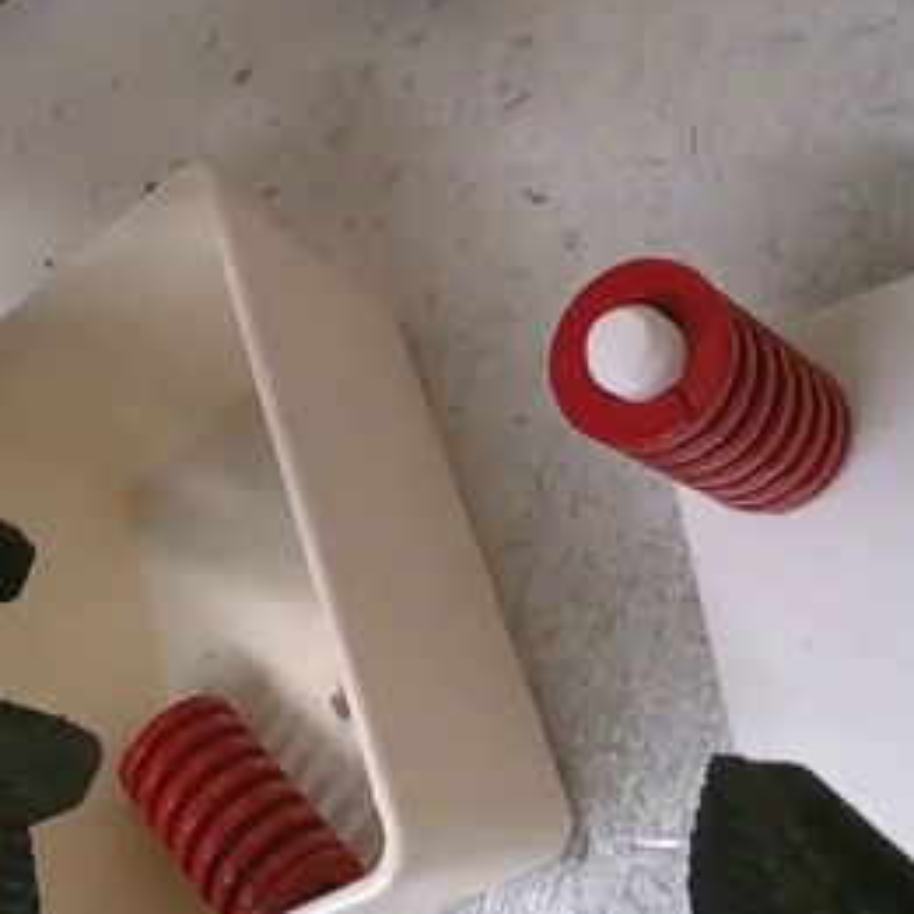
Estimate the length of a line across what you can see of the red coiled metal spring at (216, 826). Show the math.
True span ≈ 2.9 cm
Opposite edges: (176, 856), (289, 774)
Span in the image = √((289 - 176)² + (856 - 774)²) = 140 px
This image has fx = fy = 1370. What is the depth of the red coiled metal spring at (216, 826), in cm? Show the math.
Depth = focal length × true span / span in the image = 1370 × 2.9 / 140 = 28.4 cm
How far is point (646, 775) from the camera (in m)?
0.257
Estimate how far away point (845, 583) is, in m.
0.234
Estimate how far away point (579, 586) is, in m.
0.276
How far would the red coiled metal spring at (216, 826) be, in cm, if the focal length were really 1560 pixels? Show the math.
Depth = focal length × true span / span in the image = 1560 × 2.9 / 140 = 32.3 cm
